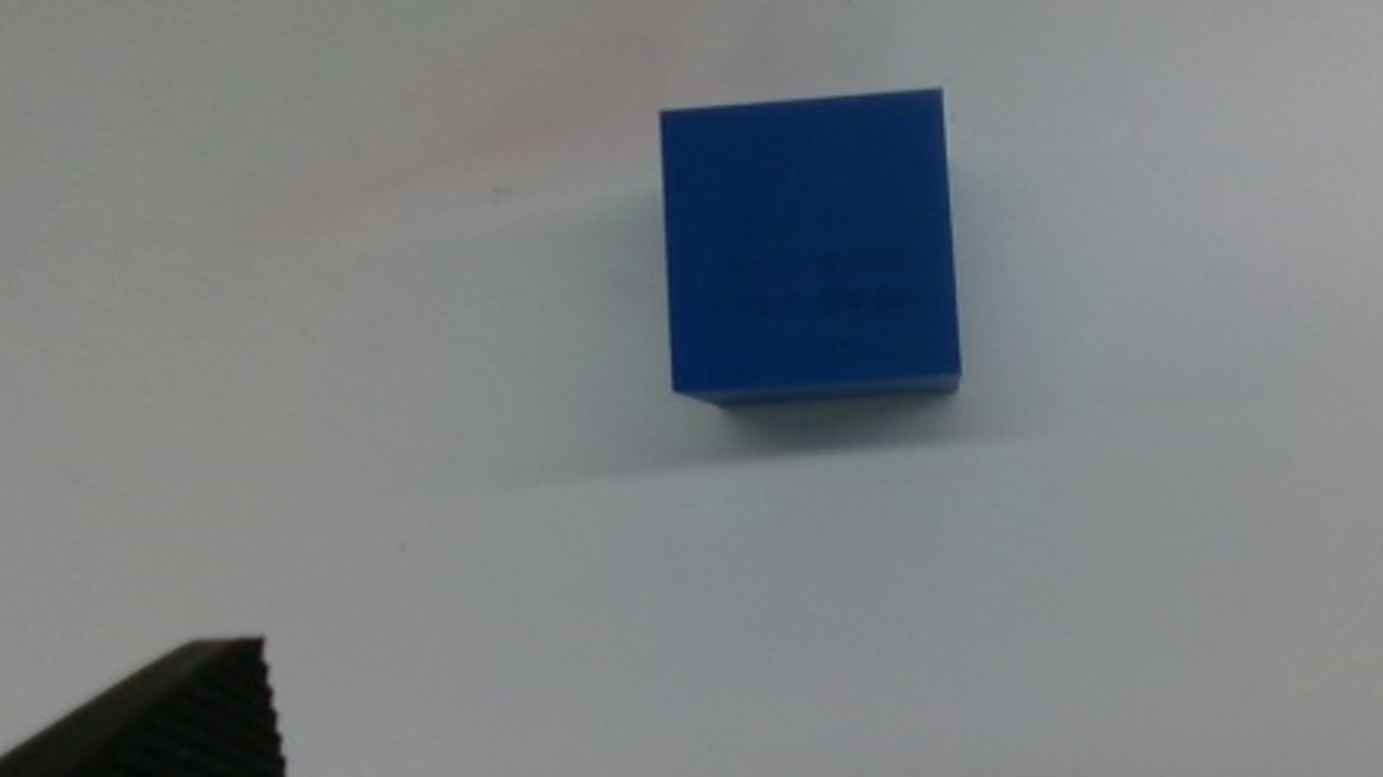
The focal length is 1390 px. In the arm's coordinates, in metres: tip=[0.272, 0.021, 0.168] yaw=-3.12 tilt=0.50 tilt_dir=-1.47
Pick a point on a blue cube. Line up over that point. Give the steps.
Blue cube: pixel (805, 181)
Where the gripper would land: (882, 641)
Offset right in the picture ≈ -0.012 m
Offset up in the picture ≈ 0.080 m
Picture right, in the arm's axes = (cos(yaw), sin(yaw)) = (cos(-3.12), sin(-3.12)) = (-1.000, -0.022)
Picture up, in the arm's axes = (-sin(yaw), cos(yaw)) = (0.022, -1.000)
Move = offset right × picture right + offset up × picture up = -0.012 × (-1.000, -0.022) + 0.080 × (0.022, -1.000) = (0.014, -0.080) m
Goal = tip + move = (0.272, 0.021) + (0.014, -0.080) = (0.286, -0.059) m
Length of the move = √(0.014² + (-0.080)²) = 0.081 m
Lined up already (within 0.02 m)? 0.081 ≥ 0.02, so no
